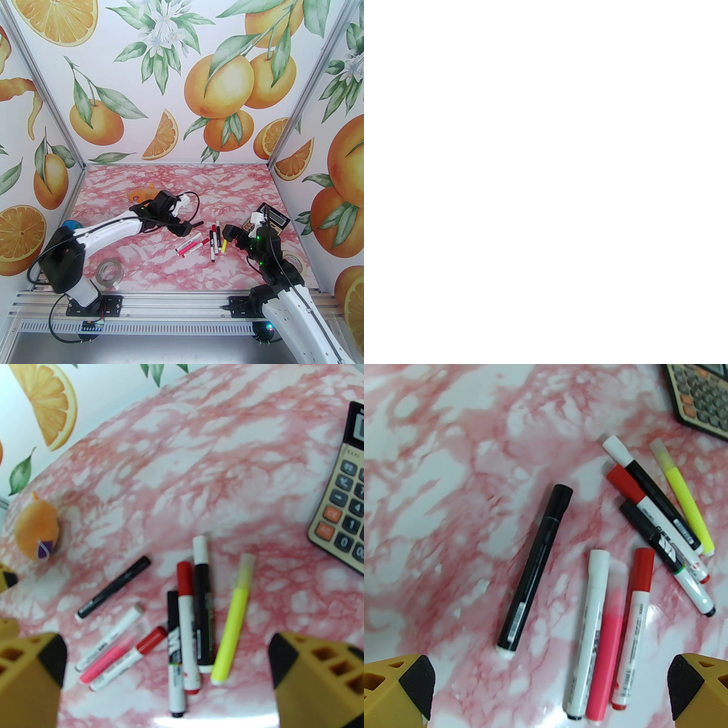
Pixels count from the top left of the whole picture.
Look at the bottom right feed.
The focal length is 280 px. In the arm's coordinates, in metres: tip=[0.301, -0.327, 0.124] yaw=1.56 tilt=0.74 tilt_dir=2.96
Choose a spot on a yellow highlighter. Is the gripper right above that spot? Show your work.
Yellow highlighter: pixel (684, 500)
Spot straight below the gripper: (513, 637)
Gap right in the picture: about 0.166 m
Gap up in the picture: about 0.122 m
Picture right, in the arm's axes = (cos(yaw), sin(yaw)) = (cos(1.56), sin(1.56)) = (0.011, 1.000)
Picture up, in the arm's axes = (-sin(yaw), cos(yaw)) = (-1.000, 0.011)
Move = gap right * picture right + gap up * picture up = 0.166 * (0.011, 1.000) + 0.122 * (-1.000, 0.011) = (-0.120, 0.167) m
Target = tip + move = (0.301, -0.327) + (-0.120, 0.167) = (0.181, -0.160) m
Distance to move = sqrt((-0.120)^2 + 0.167^2) = 0.206 m
Lined up (within 0.02 m)? 0.206 >= 0.02, so no
